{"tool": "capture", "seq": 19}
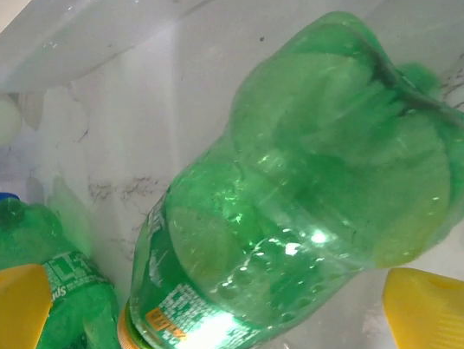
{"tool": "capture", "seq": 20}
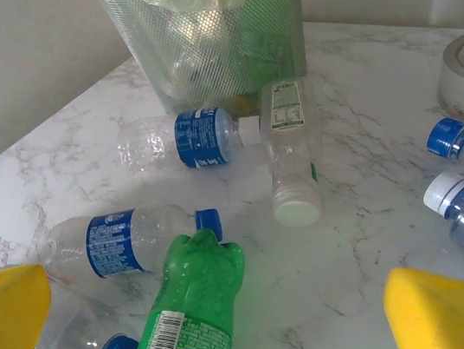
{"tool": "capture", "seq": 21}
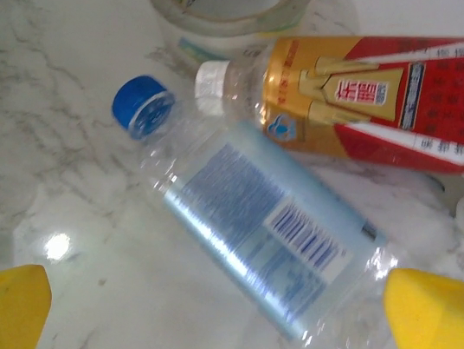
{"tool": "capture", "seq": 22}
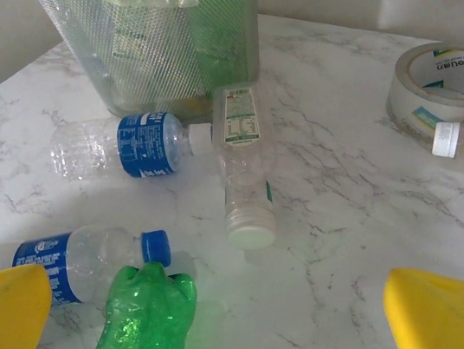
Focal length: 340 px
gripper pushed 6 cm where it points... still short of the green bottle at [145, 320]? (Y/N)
Y
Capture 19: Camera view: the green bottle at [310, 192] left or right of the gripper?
right
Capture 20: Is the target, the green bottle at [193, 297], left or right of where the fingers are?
Confirmed: left.
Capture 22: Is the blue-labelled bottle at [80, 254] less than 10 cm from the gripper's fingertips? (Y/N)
N
